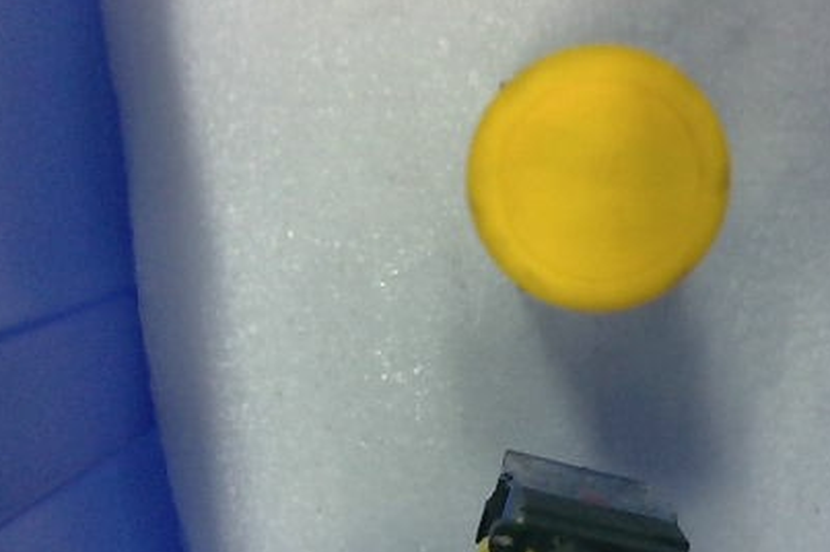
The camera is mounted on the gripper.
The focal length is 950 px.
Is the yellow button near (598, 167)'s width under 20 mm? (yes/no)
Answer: no
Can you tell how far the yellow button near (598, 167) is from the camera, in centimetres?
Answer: 16 cm
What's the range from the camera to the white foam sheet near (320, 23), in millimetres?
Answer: 219 mm
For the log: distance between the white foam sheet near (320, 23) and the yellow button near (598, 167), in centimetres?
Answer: 10 cm
